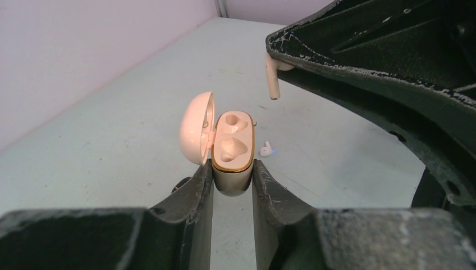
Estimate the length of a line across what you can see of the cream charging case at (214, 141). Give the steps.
True span ≈ 4.1 cm
Edge pixels: (181, 121), (253, 164)
Span in pixels = sqrt((253 - 181)^2 + (164 - 121)^2) = 84 px
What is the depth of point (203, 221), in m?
0.084
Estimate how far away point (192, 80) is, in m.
0.581
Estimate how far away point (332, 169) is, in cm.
34.1
